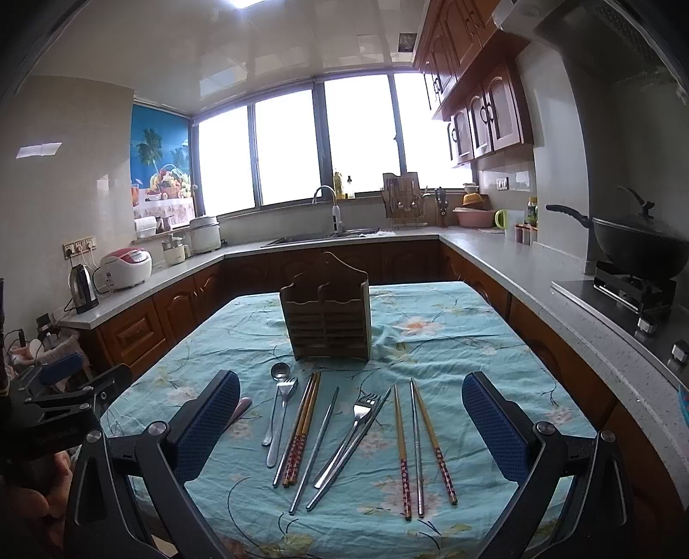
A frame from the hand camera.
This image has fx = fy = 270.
What's the depth to the steel fork @ (278,424)?
=> 30.4 centimeters
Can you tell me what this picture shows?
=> A kitchen with a cloth-covered table holding chopsticks, forks, spoons and a slatted wooden holder, with gripper jaws in the foreground and counters, a sink and windows behind.
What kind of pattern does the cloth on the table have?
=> a floral pattern
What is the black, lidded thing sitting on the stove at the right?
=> a wok
Length of the straight line joining the spoon @ (276,398) and the wooden utensil holder @ (328,320)?
=> 14.7 centimeters
What's the camera depth reading for the teal floral cloth @ (452,344)?
=> 44.0 centimeters
